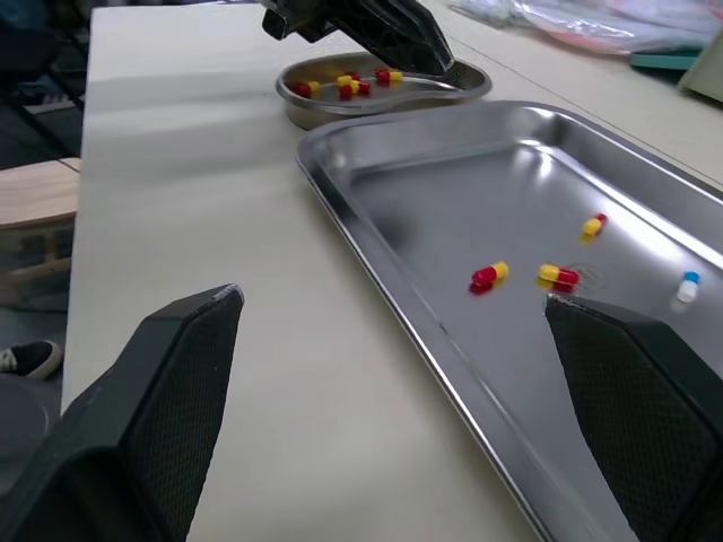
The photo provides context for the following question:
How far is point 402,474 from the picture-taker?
13.9cm

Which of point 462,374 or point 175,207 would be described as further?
point 175,207

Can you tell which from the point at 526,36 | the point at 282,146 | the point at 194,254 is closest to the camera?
the point at 194,254

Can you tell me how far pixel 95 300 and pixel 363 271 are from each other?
4.71 inches

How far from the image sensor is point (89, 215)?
9.45 inches

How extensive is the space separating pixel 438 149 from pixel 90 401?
28.1cm

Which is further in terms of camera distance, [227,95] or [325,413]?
[227,95]

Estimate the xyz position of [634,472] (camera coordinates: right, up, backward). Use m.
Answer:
(0.045, -0.033, -0.071)

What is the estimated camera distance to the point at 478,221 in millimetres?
249

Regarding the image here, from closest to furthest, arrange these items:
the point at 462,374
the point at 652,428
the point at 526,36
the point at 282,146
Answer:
the point at 652,428 < the point at 462,374 < the point at 282,146 < the point at 526,36

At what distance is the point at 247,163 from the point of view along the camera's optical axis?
284mm

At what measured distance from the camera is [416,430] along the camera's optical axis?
150mm

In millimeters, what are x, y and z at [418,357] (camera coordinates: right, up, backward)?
(23, -33, -174)

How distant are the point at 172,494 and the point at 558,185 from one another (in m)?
0.29

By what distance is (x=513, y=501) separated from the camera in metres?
0.14

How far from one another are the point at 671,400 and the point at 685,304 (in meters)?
0.18

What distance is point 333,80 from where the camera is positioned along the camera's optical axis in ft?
1.31

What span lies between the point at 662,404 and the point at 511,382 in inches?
4.09

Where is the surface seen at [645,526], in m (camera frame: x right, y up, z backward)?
(0.045, -0.040, -0.069)

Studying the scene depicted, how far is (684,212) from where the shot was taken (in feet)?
0.83

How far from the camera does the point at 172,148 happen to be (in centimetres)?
29.5

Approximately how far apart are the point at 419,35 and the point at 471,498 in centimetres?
22.0
